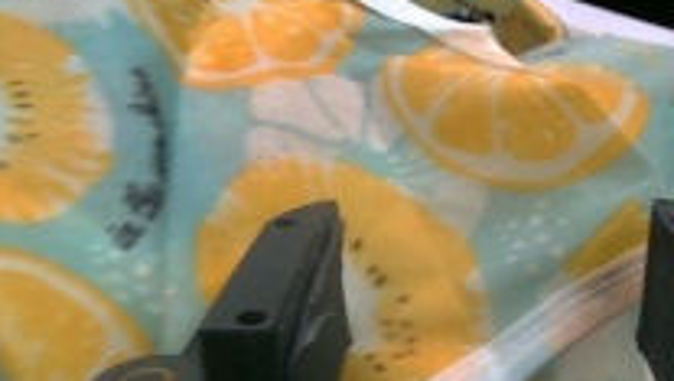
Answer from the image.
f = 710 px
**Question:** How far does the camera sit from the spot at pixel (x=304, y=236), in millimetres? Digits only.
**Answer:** 93

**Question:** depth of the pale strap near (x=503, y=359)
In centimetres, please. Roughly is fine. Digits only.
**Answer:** 11

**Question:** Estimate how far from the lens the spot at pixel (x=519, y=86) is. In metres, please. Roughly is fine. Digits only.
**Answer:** 0.14

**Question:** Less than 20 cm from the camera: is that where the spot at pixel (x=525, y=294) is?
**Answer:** Yes.

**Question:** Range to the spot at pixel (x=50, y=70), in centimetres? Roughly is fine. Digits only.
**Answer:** 14

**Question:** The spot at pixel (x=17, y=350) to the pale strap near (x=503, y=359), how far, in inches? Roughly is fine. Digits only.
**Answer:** 3

